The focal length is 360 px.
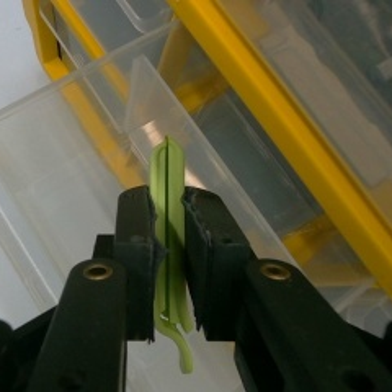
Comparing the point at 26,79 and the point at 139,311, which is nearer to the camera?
the point at 139,311

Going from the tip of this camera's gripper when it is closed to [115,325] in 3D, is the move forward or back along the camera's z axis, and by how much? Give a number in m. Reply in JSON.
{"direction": "back", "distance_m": 0.057}

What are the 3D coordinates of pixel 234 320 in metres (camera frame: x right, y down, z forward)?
(0.008, 0.027, 0.080)

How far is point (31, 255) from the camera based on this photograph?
0.348ft

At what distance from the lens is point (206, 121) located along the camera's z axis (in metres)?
0.236

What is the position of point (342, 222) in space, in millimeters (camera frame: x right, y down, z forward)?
(48, 9, 129)

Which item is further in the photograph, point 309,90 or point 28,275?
point 309,90

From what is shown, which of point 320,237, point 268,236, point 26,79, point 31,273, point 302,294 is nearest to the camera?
point 302,294

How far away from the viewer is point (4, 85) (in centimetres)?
31.2

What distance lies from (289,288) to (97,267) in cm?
3.7

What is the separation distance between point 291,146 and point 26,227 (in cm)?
9.4

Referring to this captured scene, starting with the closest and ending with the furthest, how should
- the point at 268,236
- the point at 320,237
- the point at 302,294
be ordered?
1. the point at 302,294
2. the point at 268,236
3. the point at 320,237

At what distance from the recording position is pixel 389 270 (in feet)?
0.402

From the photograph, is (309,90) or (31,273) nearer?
(31,273)

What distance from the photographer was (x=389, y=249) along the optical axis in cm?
12.3

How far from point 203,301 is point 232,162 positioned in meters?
0.161

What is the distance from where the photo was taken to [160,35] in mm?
142

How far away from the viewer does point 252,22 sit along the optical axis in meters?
0.132

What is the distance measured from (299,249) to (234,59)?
0.120m

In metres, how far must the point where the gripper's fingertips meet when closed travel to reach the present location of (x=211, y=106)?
0.141

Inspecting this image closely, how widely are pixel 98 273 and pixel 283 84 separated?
0.093 metres

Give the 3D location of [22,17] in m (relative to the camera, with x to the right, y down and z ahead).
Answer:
(-0.175, -0.182, 0.334)

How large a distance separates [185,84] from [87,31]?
0.073 meters

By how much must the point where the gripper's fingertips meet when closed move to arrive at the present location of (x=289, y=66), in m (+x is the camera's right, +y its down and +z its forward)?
(0.042, -0.051, 0.016)

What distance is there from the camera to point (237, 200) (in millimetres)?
136

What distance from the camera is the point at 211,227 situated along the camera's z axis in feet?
0.272

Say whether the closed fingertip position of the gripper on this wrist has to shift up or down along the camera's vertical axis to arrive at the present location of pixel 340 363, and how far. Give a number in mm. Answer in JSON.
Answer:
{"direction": "down", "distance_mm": 17}
